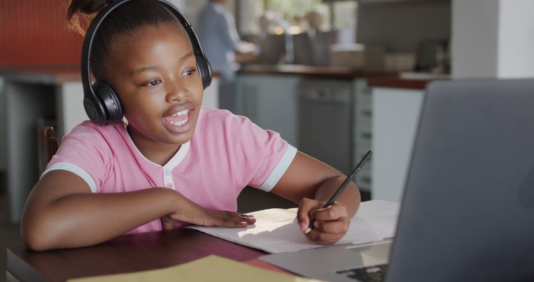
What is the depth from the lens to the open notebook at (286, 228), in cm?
101.9
